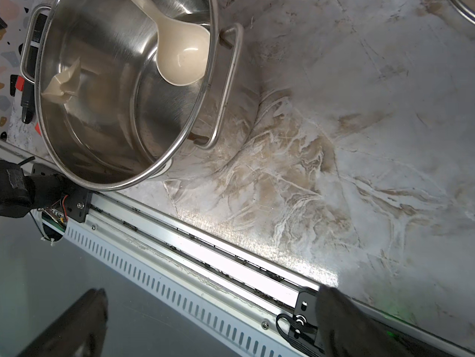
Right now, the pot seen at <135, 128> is 38.8cm from the gripper tips.
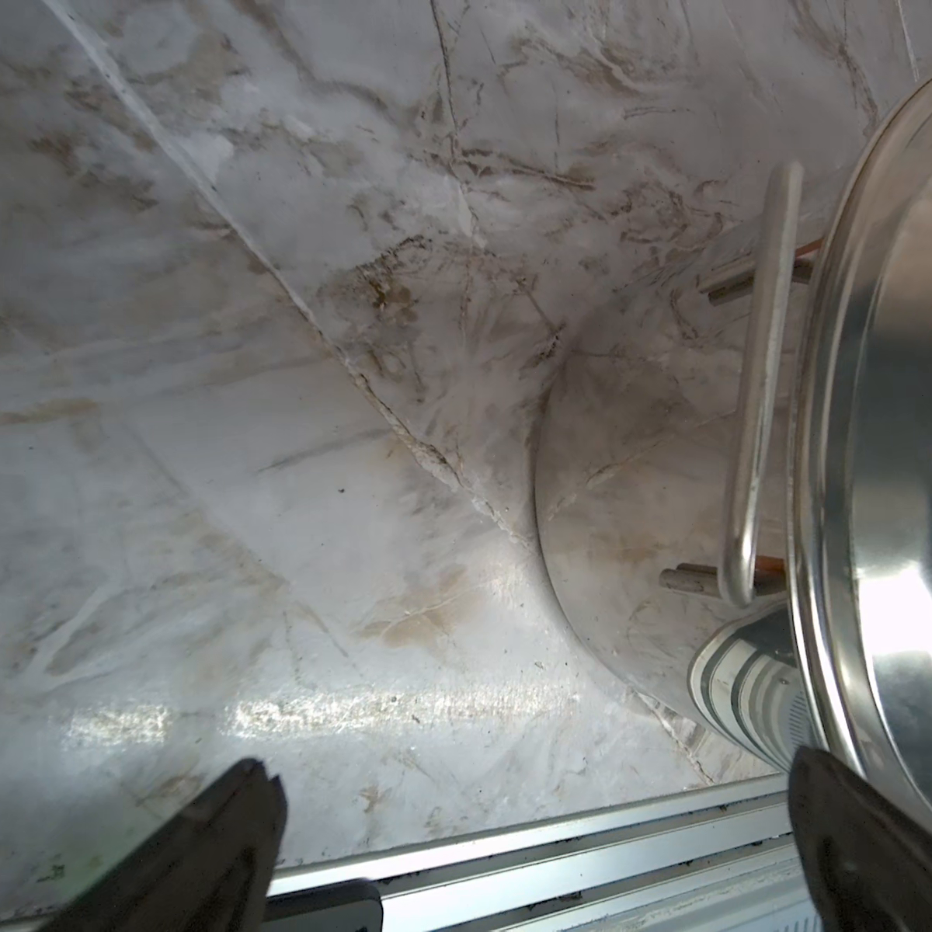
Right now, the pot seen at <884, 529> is 10.0cm from the gripper tips.
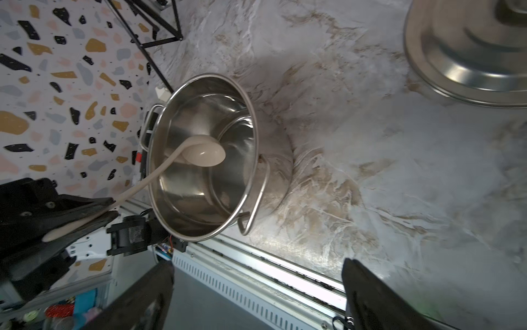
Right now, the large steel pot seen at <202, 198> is 34.2cm from the gripper tips.
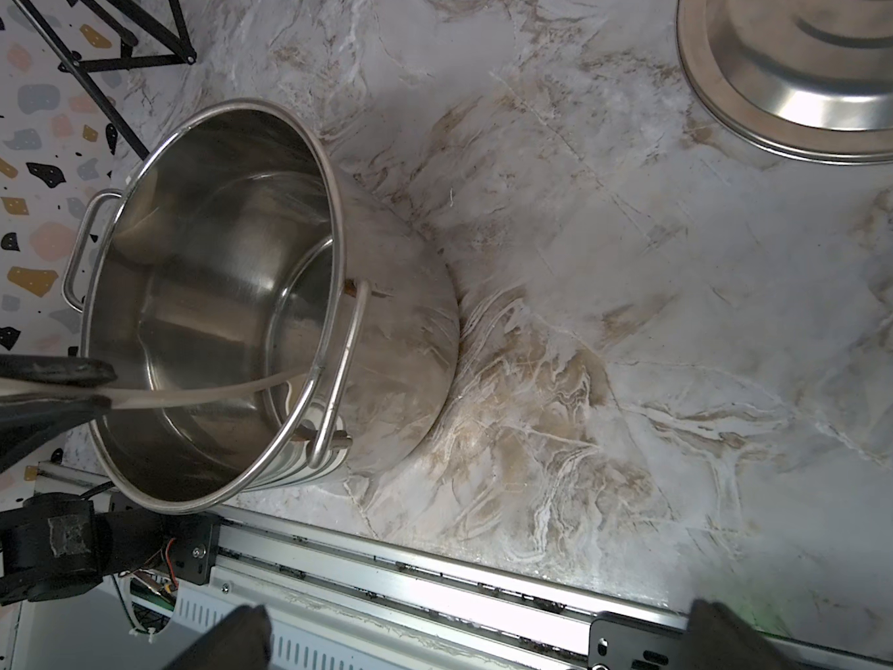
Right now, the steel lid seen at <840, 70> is 38.8cm from the gripper tips.
